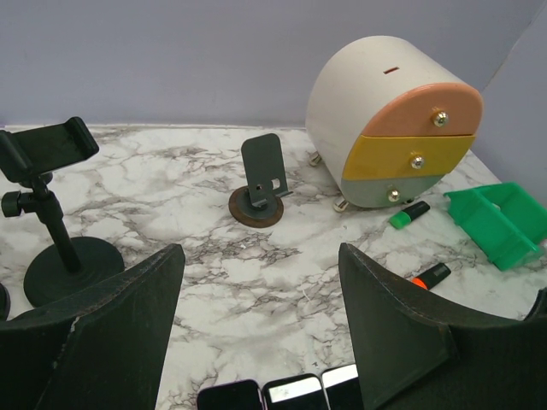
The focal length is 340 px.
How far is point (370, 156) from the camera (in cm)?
49.3
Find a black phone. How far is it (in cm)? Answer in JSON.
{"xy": [340, 380], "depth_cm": 40.0}
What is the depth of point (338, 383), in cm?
39.8
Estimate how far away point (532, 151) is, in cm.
74.6
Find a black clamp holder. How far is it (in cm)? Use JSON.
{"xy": [74, 264], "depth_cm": 40.7}
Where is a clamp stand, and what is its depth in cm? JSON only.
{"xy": [255, 204], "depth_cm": 50.9}
